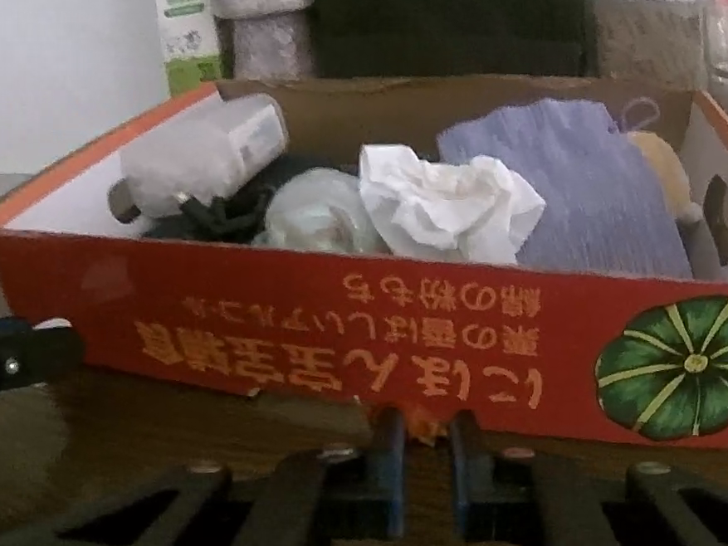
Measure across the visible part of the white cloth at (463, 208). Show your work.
True size ~ 7.4 cm
Opposite edges: (361, 195), (539, 219)
Apparent size = sqrt((539 - 361)**2 + (219 - 195)**2) = 180 px
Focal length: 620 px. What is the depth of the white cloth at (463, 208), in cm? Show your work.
Depth = focal length * true size / apparent size = 620 * 7.4 / 180 = 25.5 cm
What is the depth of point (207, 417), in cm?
22.8
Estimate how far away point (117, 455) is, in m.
0.211
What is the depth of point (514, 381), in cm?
19.6
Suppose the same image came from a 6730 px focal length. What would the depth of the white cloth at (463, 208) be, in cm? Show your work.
Depth = focal length * true size / apparent size = 6730 * 7.4 / 180 = 276.7 cm
